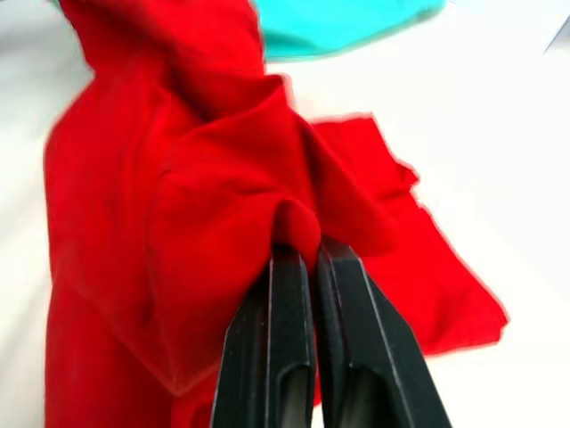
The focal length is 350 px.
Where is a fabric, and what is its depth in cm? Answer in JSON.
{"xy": [184, 167], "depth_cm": 9.5}
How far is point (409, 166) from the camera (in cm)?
24.0
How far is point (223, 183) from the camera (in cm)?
9.0
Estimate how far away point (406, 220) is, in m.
0.214
